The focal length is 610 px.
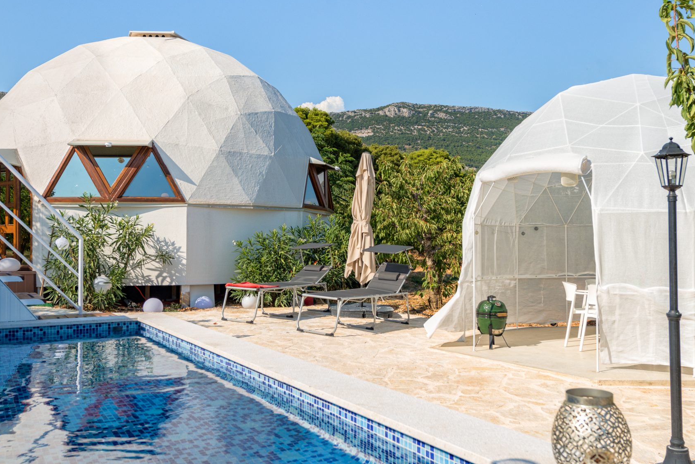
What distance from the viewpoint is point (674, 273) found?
4.36 meters

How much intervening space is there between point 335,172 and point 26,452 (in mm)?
20511

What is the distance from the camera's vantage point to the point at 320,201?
1714cm

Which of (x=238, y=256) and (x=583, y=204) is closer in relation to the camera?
(x=583, y=204)

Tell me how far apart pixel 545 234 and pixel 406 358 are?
14.4 ft

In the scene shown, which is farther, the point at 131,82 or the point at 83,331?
the point at 131,82

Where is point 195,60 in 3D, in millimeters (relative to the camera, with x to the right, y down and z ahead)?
(-3901, -4399, 15708)

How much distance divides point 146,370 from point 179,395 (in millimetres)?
1342

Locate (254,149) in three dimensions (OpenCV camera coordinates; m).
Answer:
(-2.25, -2.00, 14.82)

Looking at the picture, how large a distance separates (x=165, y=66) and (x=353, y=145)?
19029mm

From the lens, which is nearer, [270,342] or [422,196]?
[270,342]

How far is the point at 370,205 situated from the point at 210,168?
4.18 meters

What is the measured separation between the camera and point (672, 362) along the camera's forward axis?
13.9ft

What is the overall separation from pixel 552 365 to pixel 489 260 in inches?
107

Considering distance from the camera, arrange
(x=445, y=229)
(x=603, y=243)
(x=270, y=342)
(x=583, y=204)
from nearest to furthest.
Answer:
(x=603, y=243) < (x=270, y=342) < (x=583, y=204) < (x=445, y=229)

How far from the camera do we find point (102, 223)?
1292 centimetres

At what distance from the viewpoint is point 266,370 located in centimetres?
557

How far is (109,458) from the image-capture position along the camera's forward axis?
13.4ft

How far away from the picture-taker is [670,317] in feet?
13.9

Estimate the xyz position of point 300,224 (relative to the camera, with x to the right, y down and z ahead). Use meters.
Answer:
(-1.22, -0.18, 15.74)

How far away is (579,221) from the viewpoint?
36.4 ft

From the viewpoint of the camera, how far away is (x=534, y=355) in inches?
317

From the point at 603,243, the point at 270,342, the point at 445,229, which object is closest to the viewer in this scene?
the point at 603,243
